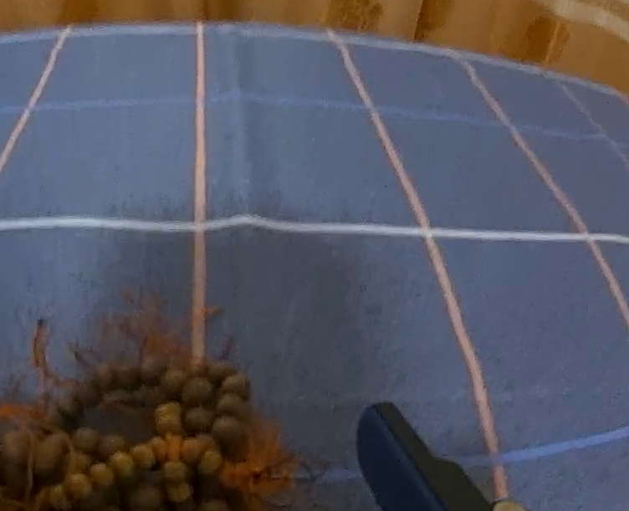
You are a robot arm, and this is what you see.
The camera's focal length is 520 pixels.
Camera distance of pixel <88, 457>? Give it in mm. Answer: I'd estimate 98 millimeters.
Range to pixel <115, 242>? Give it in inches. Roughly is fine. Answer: The depth is 7 inches.
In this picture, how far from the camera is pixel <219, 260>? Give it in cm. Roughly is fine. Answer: Looks like 18 centimeters.
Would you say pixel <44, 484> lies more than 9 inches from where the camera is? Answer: Nope.
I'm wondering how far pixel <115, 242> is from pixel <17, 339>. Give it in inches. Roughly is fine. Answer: ~2 inches
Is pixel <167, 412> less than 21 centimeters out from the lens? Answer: Yep.
